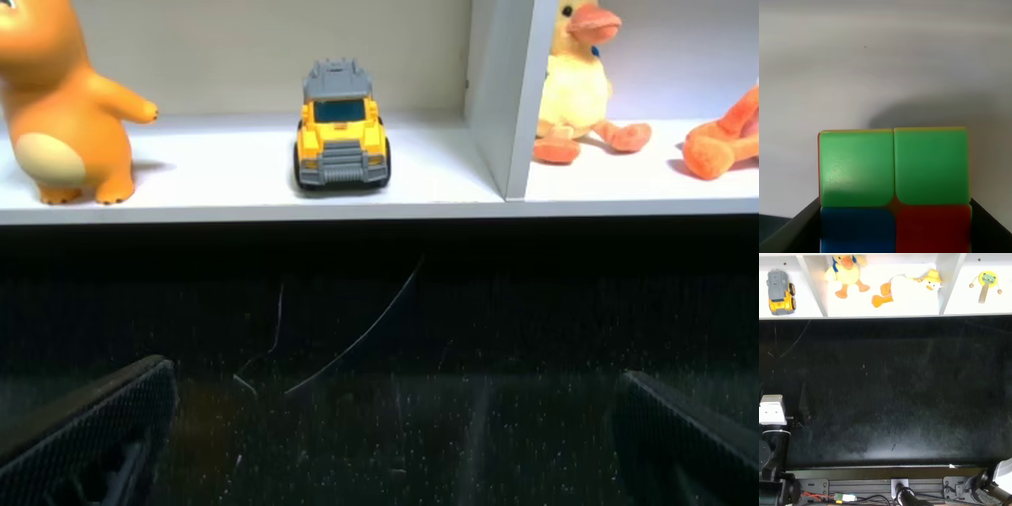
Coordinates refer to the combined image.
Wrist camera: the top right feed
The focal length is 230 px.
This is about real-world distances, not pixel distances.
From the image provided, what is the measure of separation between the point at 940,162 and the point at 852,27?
0.402 ft

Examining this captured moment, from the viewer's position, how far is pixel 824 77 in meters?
0.153

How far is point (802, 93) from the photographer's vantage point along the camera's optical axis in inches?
5.98

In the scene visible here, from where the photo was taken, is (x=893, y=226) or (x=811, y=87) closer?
(x=893, y=226)

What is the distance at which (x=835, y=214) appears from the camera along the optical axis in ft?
0.247

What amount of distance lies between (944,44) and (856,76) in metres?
0.062

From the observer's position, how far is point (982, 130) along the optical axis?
0.138 metres

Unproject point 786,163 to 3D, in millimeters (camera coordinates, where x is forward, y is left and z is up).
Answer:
(142, 60, -22)

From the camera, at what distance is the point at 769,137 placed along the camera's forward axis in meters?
0.147

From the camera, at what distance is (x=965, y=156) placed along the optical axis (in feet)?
0.250

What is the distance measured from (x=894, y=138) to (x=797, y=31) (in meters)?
0.127

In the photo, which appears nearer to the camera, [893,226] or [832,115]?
[893,226]

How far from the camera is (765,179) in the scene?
14.1 centimetres

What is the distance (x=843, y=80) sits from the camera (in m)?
0.152

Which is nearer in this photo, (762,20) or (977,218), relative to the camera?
(977,218)

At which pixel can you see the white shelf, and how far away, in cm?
(883, 77), 15.0 cm

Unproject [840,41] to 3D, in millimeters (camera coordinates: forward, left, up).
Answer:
(158, 30, 57)

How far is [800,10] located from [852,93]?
74 millimetres
